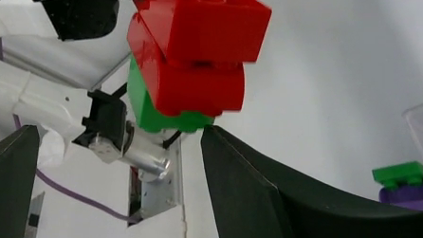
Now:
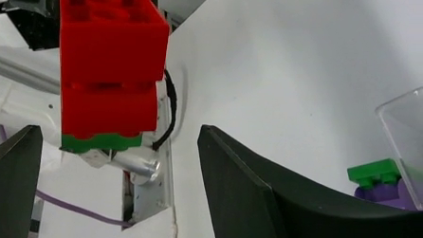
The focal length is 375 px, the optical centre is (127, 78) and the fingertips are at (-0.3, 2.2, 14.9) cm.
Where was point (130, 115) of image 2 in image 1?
[219, 94]
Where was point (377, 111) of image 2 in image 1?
[404, 115]
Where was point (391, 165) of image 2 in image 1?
[417, 167]
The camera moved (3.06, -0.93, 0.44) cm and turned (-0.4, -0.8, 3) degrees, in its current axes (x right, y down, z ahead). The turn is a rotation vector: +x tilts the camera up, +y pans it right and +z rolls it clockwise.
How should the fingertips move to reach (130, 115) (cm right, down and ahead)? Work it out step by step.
Match in image 1: (219, 94)
Lens distortion: small
Without the rotation = (219, 94) rotated by (0.4, 0.8, -3) degrees = (225, 86)
Disparity in x = 225 − 130 = 95 px
Pixels from centre = 225 − 127 = 98 px
Depth = (focal length × move right − pixels from centre × move ahead) / disparity = (375 × 3.06 − 98 × 0.44) / 95 = (1147.5 − 43.12) / 95 = 1104.38 / 95 = 11.6 cm
Right of the camera = (x − centre x) × depth / focal length = (130 − 127) × 11.6 / 375 = 0.1 cm
Down from the camera = (y − centre y) × depth / focal length = (115 − 78) × 11.6 / 375 = 1.1 cm
From the fingertips = (right, down, depth) − fingertips = (0.1, 1.1, 11.6) − (-0.3, 2.2, 14.9) = (0.4, -1.1, -3.3) cm
Would the fingertips close on that exact spot? no
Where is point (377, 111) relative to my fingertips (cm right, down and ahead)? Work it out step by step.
Match in image 1: (404, 115)
Lens distortion: small
Without the rotation = (404, 115) rotated by (0.4, 0.8, -3) degrees = (414, 98)
Disparity in x = 414 − 377 = 37 px
Pixels from centre = 414 − 127 = 287 px
Depth = (focal length × move right − pixels from centre × move ahead) / disparity = (375 × 3.06 − 287 × 0.44) / 37 = (1147.5 − 126.28) / 37 = 1021.22 / 37 = 27.6 cm
Right of the camera ≈ 18.7 cm
Down from the camera ≈ 2.5 cm
From the fingertips = (right, down, depth) − fingertips = (18.7, 2.5, 27.6) − (-0.3, 2.2, 14.9) = (19.0, 0.3, 12.7) cm
Would the fingertips close on that exact spot? no
